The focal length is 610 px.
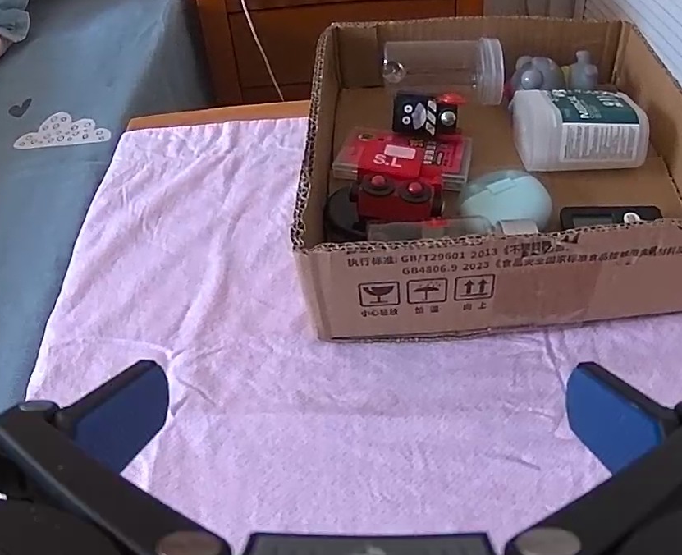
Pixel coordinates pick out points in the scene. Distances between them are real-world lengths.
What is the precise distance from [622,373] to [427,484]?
124 millimetres

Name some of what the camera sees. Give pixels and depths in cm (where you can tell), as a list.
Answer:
- clear jar (443,70)
- red toy truck (401,182): 34.4 cm
- pale green egg-shaped case (501,199): 35.1 cm
- pink cloth (227,277): 38.3 cm
- white bottle (580,128): 35.8 cm
- open cardboard box (526,282): 30.1 cm

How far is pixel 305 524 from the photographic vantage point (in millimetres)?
276

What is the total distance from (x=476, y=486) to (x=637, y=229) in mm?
147

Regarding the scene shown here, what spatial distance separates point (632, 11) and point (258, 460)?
3.696 feet

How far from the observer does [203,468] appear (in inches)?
11.81

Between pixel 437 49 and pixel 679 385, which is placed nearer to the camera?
pixel 679 385

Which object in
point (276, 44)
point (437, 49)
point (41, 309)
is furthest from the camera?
point (276, 44)

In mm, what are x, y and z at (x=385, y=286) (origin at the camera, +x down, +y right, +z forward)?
(5, 22, 303)

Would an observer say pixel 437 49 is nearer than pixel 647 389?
No

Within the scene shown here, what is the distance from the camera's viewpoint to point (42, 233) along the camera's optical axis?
554 millimetres

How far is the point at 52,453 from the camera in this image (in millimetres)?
80

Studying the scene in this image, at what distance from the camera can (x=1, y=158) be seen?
25.08 inches

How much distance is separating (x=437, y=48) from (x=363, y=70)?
2.70 inches

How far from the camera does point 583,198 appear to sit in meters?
0.377

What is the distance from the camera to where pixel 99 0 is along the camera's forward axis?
90.9cm

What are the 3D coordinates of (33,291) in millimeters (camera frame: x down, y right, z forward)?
(18, -277, 504)

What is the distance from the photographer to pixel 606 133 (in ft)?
1.174
